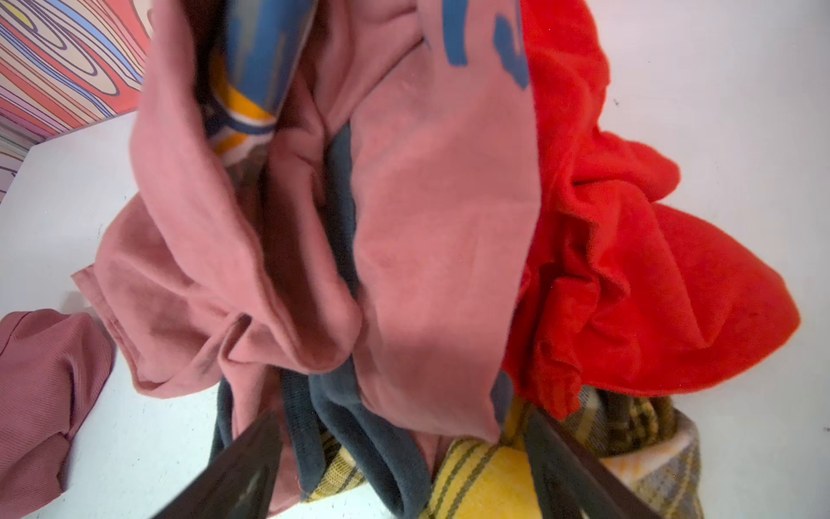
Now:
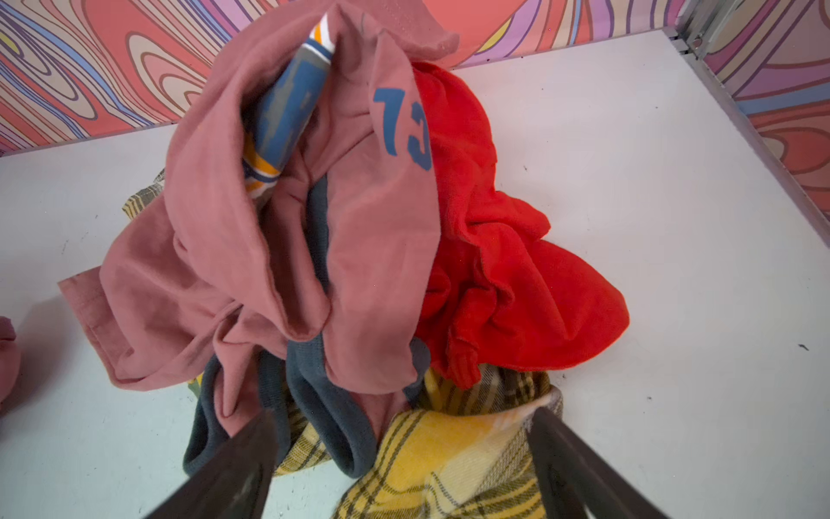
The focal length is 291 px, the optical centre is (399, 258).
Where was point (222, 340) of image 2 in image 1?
[227, 356]
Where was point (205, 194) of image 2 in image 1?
[162, 160]
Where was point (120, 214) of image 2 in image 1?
hidden
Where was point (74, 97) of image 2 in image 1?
[94, 72]
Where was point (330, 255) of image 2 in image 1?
[358, 245]
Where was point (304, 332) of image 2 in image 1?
[328, 358]
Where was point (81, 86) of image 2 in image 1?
[97, 58]
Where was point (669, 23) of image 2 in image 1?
out of view
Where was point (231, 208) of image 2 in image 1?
[194, 180]
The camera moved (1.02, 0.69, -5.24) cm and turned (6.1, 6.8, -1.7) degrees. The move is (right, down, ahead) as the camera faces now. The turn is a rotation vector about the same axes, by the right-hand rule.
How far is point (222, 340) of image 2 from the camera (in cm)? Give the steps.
Same point in image 1: (227, 356)
Lens distortion: small
With the camera's turn undone = (227, 356) rotated by (-6.1, -6.8, 1.7) degrees = (163, 396)
Shift in x = 163 - 222 = -59 px
Pixels from centre = 163 - 399 = -236 px
Depth = (focal length · move right - pixels from centre · move ahead) / shift = (291 · 1.02 - (-236) · (-5.24)) / (-59) = (296.82 - 1236.64) / (-59) = -939.82 / (-59) = 15.9 cm
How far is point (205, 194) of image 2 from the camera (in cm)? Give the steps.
Same point in image 1: (162, 160)
Lens distortion: small
With the camera's turn undone = (162, 160) rotated by (-6.1, -6.8, 1.7) degrees = (111, 177)
Shift in x = 111 - 205 = -94 px
Pixels from centre = 111 - 399 = -288 px
Depth = (focal length · move right - pixels from centre · move ahead) / shift = (291 · 1.02 - (-288) · (-5.24)) / (-94) = (296.82 - 1509.12) / (-94) = -1212.3 / (-94) = 12.9 cm
